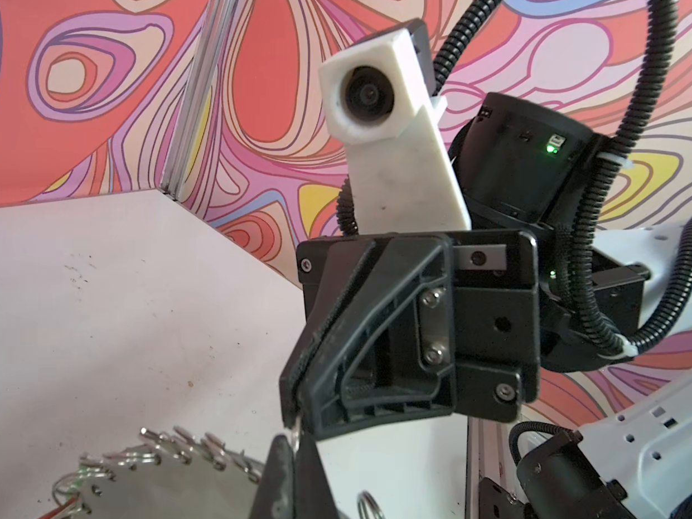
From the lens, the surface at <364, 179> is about 0.17 m away.
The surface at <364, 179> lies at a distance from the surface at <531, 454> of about 0.34 m.
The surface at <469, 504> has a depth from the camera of 0.47 m.
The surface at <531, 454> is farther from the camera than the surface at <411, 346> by 0.24 m.
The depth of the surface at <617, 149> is 0.20 m.
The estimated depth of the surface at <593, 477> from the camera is 0.36 m.
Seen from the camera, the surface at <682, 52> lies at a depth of 0.53 m.
